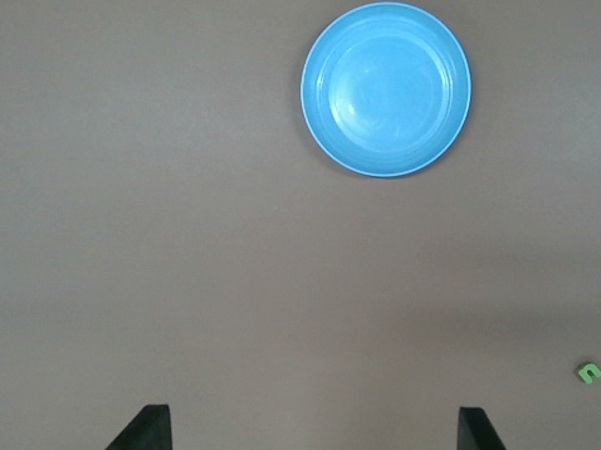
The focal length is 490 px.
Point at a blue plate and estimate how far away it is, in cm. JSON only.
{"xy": [386, 89], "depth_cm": 58.8}
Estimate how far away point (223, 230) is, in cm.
62.9
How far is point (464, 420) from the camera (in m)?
0.142
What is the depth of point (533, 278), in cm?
62.3
